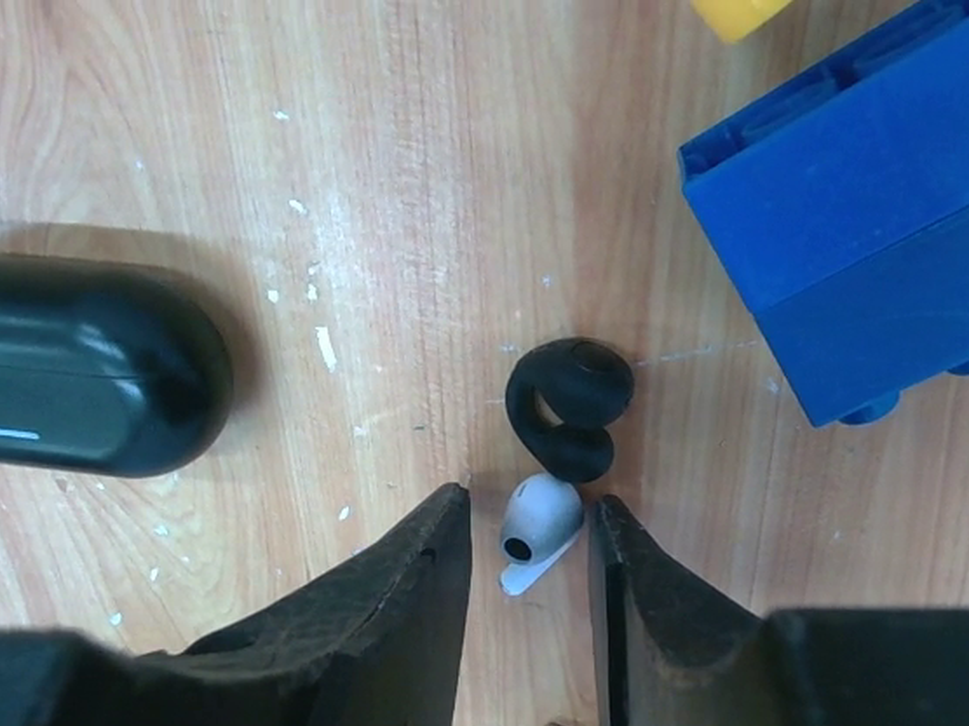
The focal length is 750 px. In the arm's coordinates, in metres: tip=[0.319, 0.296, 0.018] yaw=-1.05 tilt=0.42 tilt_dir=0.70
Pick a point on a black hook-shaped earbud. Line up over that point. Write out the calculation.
Black hook-shaped earbud: pixel (572, 375)
Where the gripper would land: (527, 503)
Gap right in the image ~ 0.010 m
Gap up in the image ~ 0.031 m
Image right, in the arm's axes = (cos(yaw), sin(yaw)) = (cos(-1.05), sin(-1.05)) = (0.498, -0.867)
Image up, in the arm's axes = (-sin(yaw), cos(yaw)) = (0.867, 0.498)
Move = gap right * image right + gap up * image up = 0.010 * (0.498, -0.867) + 0.031 * (0.867, 0.498) = (0.032, 0.007) m
Goal = tip + move = (0.319, 0.296) + (0.032, 0.007) = (0.351, 0.303) m
Distance to move = sqrt(0.032**2 + 0.007**2) = 0.033 m
Already lined up (within 0.02 m)? 0.033 >= 0.02, so no
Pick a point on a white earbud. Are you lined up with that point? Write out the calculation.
White earbud: pixel (546, 509)
Where the gripper would land: (527, 503)
Gap right in the image ~ 0.005 m
Gap up in the image ~ 0.004 m
Image right, in the arm's axes = (cos(yaw), sin(yaw)) = (cos(-1.05), sin(-1.05)) = (0.498, -0.867)
Image up, in the arm's axes = (-sin(yaw), cos(yaw)) = (0.867, 0.498)
Move = gap right * image right + gap up * image up = 0.005 * (0.498, -0.867) + 0.004 * (0.867, 0.498) = (0.006, -0.002) m
Goal = tip + move = (0.319, 0.296) + (0.006, -0.002) = (0.325, 0.294) m
Distance to move = sqrt(0.006**2 + (-0.002)**2) = 0.006 m
Lined up (within 0.02 m)? 0.006 < 0.02, so yes
